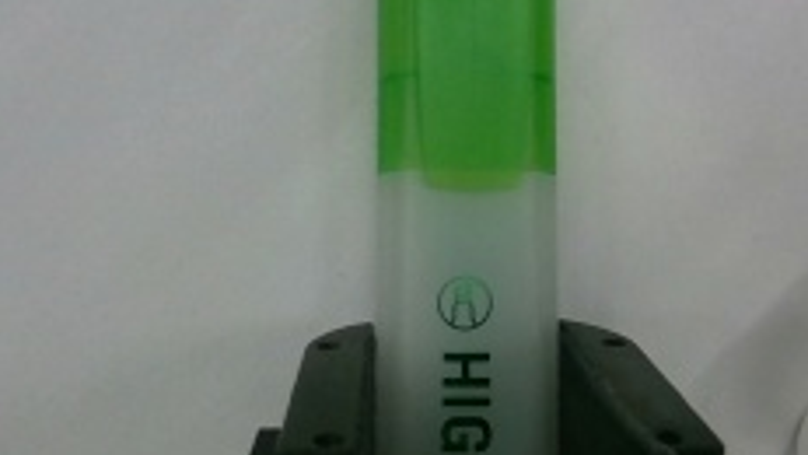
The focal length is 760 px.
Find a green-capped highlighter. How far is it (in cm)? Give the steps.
Pixel: (466, 313)
Endpoints: (379, 332), (554, 332)
Span in the image = 554 - 379 = 175 px
Real span ~ 2.0 cm
Depth = focal length * real span / span in the image = 760 * 2.0 / 175 = 8.7 cm
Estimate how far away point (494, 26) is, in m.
0.08
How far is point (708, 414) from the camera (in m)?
0.11
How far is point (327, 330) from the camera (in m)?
0.11
